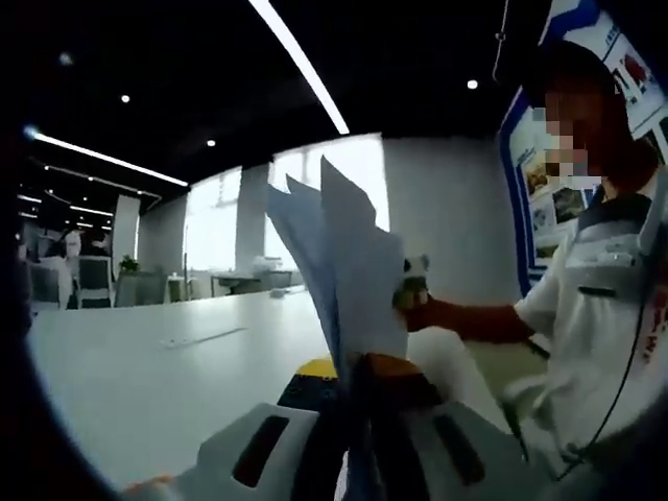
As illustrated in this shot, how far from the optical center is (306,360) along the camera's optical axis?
0.373 metres

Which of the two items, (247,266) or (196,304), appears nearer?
(196,304)

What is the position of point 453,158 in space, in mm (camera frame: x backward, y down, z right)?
(-2425, -1190, 1275)

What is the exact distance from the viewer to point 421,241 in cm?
248.4

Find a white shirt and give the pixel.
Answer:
(605, 313)

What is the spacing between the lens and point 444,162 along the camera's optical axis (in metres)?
2.457

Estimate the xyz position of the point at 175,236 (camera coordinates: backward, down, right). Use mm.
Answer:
(-3763, -338, -4023)

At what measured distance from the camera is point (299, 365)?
346mm

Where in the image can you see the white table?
(157,377)

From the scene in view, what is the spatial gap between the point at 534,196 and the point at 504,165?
2.454 ft

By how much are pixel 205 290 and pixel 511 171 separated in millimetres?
4891

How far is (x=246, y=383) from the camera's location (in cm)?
26.1

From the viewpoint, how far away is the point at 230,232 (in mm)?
3263

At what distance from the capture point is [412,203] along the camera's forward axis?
2542 millimetres

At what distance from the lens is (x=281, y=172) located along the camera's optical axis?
3092 mm

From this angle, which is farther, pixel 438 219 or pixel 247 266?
pixel 247 266

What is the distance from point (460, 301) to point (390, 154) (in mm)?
2021

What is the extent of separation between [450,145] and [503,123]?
81.6cm

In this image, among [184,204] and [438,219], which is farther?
[184,204]
